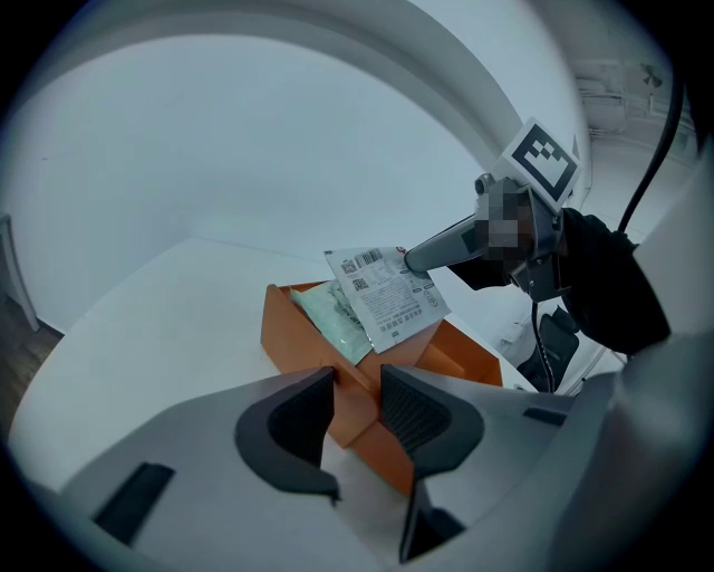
| the orange tray at <292, 336> range from camera | 5 inches |
| point <350, 274> range from camera | 7 inches |
| point <380, 160> range from camera | 16 inches |
| the white packet at <389, 296> range from camera | 6 inches |
